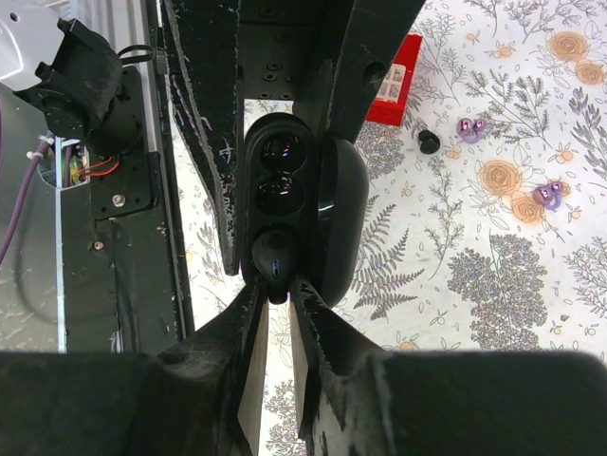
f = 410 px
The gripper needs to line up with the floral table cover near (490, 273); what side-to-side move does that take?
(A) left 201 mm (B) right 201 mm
(B) right 201 mm
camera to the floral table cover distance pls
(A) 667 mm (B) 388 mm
(B) 388 mm
